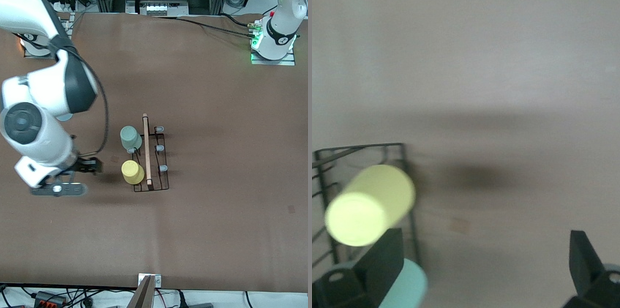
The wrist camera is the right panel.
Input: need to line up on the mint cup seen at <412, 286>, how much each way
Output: left: 104 mm, down: 146 mm
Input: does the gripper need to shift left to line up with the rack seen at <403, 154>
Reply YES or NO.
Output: YES
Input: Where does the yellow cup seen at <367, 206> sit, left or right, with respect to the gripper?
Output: left
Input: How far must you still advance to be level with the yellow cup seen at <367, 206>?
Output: 117 mm
